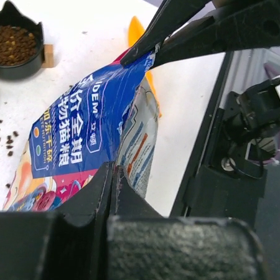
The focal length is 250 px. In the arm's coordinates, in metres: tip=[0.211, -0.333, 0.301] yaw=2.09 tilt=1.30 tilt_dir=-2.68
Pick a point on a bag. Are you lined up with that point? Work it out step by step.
Bag: pixel (82, 117)
Where the gripper would land if lowered straight down: (86, 218)
Error right in the picture: about -0.021 m
Error up in the picture: about 0.049 m
Picture right, in the arm's axes = (cos(yaw), sin(yaw)) = (cos(2.09), sin(2.09)) = (-0.496, 0.868)
Picture up, in the arm's axes = (-sin(yaw), cos(yaw)) = (-0.868, -0.496)
Move = error right * picture right + error up * picture up = -0.021 * (-0.496, 0.868) + 0.049 * (-0.868, -0.496) = (-0.032, -0.043) m
New position = tip + move = (0.211, -0.333) + (-0.032, -0.043) = (0.179, -0.376) m
Distance to move = sqrt((-0.032)^2 + (-0.043)^2) = 0.054 m
Lined up (within 0.02 m)? 0.054 >= 0.02, so no
